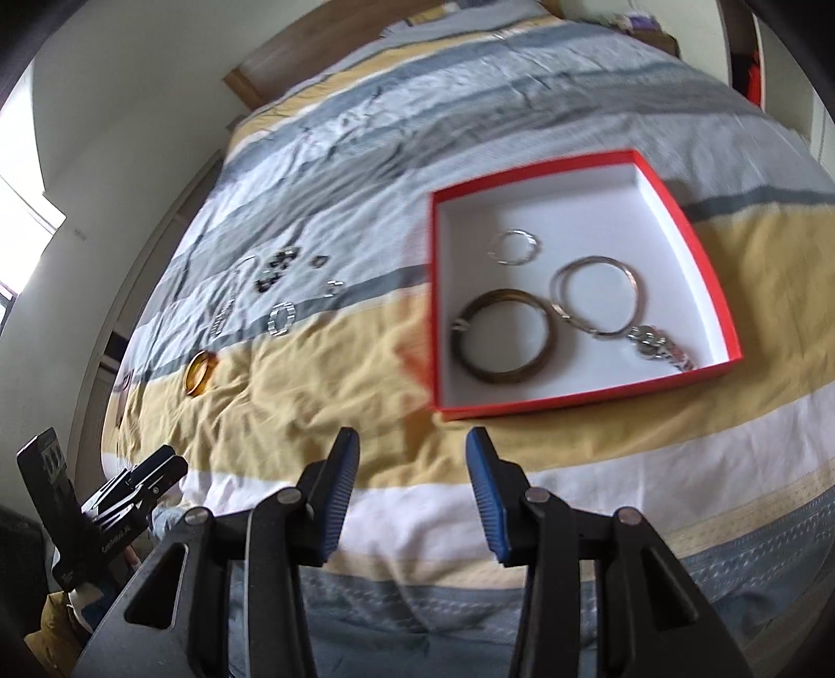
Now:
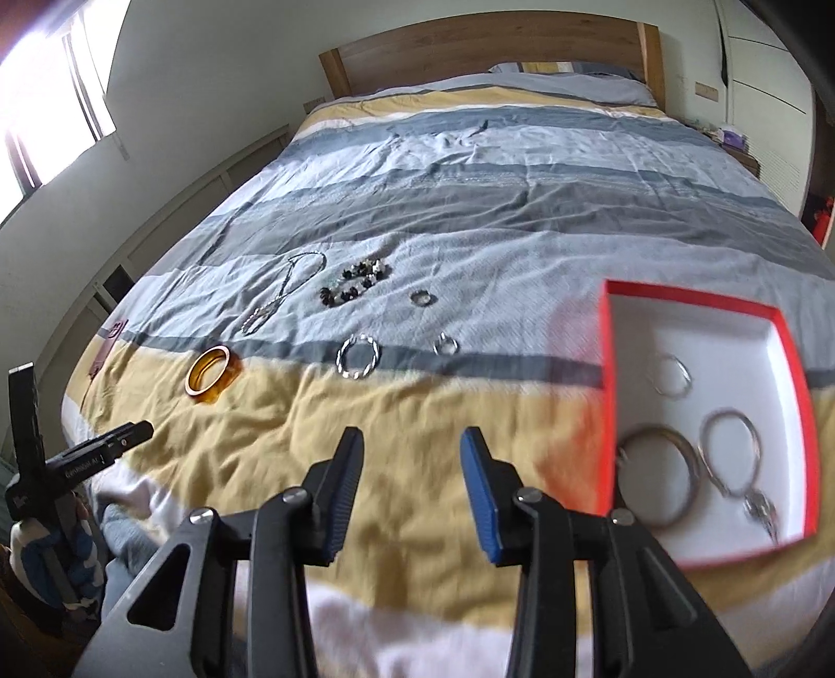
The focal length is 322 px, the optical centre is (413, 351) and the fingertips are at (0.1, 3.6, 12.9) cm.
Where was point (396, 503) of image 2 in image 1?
[309, 405]
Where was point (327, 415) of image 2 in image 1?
[268, 365]
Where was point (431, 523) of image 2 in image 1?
[330, 410]
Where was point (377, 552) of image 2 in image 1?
[300, 440]
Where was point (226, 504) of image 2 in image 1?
[219, 453]
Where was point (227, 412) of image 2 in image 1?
[211, 392]
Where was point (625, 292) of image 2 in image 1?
[454, 195]
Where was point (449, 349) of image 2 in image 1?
[337, 290]
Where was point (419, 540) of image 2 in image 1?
[322, 424]
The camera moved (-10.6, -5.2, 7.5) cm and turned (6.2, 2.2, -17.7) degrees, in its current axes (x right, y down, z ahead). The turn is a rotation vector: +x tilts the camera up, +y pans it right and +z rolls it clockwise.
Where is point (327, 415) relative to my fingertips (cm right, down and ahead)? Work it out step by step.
In image 1: (268, 365)
Lens distortion: too large to triangulate
Estimated depth ≈ 24.7 cm
Right of the camera ≈ -6.8 cm
Down from the camera ≈ 5.1 cm
From the fingertips = (right, down, depth) - fingertips = (-6.8, 5.1, 24.7) - (0.1, 3.6, 12.9) = (-6.9, 1.5, 11.8) cm
Would the fingertips close on that exact spot? no
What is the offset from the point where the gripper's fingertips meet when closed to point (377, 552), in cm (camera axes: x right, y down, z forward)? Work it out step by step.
In image 1: (300, 440)
Lens distortion: too large to triangulate
Estimated depth ≈ 16.6 cm
Right of the camera ≈ -2.1 cm
Down from the camera ≈ 12.1 cm
From the fingertips = (right, down, depth) - fingertips = (-2.1, 12.1, 16.6) - (0.1, 3.6, 12.9) = (-2.2, 8.5, 3.7) cm
Would the fingertips close on that exact spot? no
